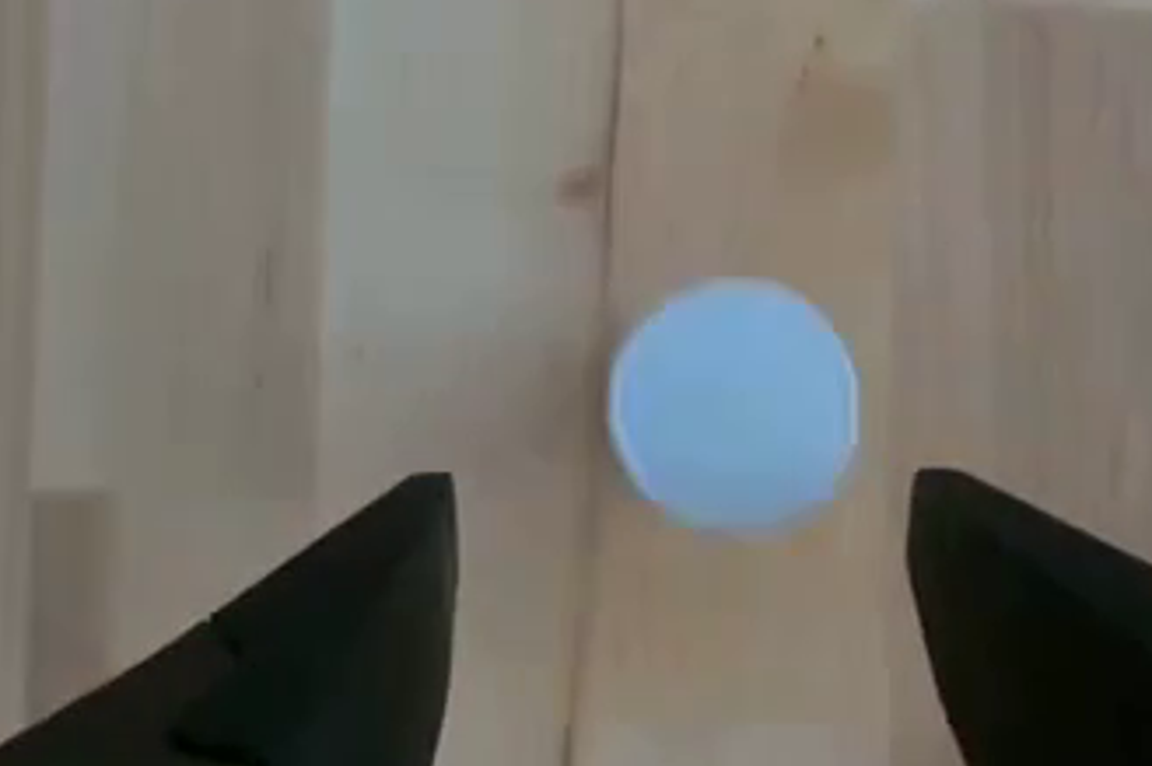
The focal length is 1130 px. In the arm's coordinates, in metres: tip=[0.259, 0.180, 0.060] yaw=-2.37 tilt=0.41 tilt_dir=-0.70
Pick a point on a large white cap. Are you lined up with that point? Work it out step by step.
Large white cap: pixel (730, 379)
Where the gripper would land: (717, 529)
Error right in the image ≈ 0.001 m
Error up in the image ≈ 0.015 m
Image right, in the arm's axes = (cos(yaw), sin(yaw)) = (cos(-2.37), sin(-2.37)) = (-0.717, -0.697)
Image up, in the arm's axes = (-sin(yaw), cos(yaw)) = (0.697, -0.717)
Move = error right * image right + error up * image up = 0.001 * (-0.717, -0.697) + 0.015 * (0.697, -0.717) = (0.010, -0.011) m
Goal = tip + move = (0.259, 0.180) + (0.010, -0.011) = (0.269, 0.169) m
Length of the move = sqrt(0.010^2 + (-0.011)^2) = 0.015 m
Lined up (within 0.02 m)? 0.015 < 0.02, so yes
